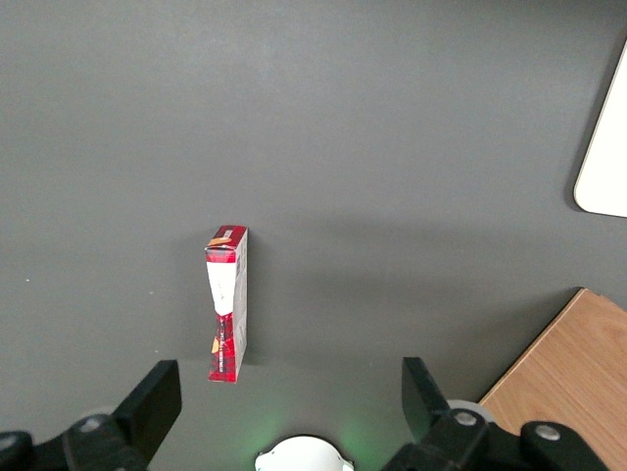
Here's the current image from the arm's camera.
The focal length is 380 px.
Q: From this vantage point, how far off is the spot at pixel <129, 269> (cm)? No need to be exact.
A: 61 cm
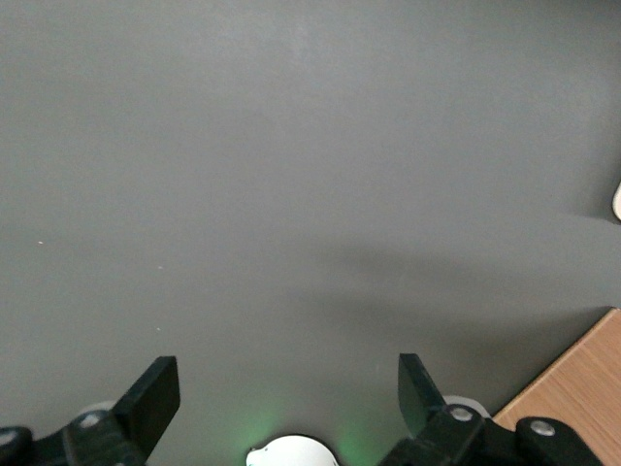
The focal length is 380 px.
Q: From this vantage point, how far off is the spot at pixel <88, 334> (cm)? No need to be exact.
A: 65 cm
